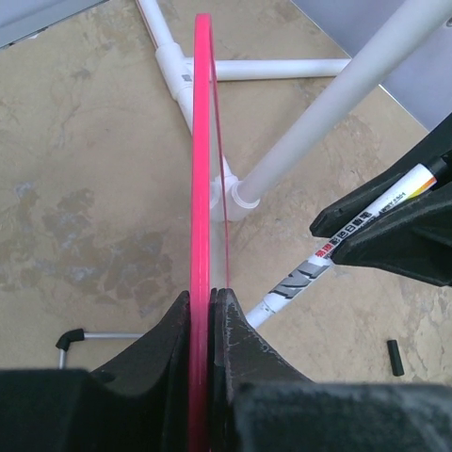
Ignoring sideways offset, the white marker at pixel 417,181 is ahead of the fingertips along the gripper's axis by 0.05m.
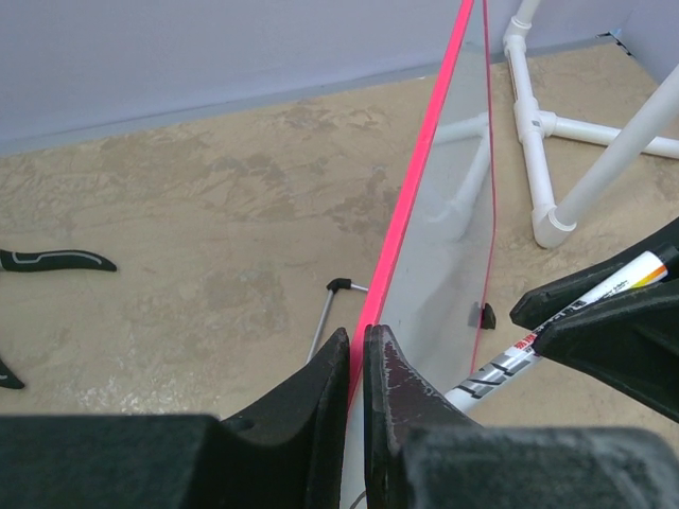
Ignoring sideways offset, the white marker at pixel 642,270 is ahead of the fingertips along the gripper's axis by 0.02m.
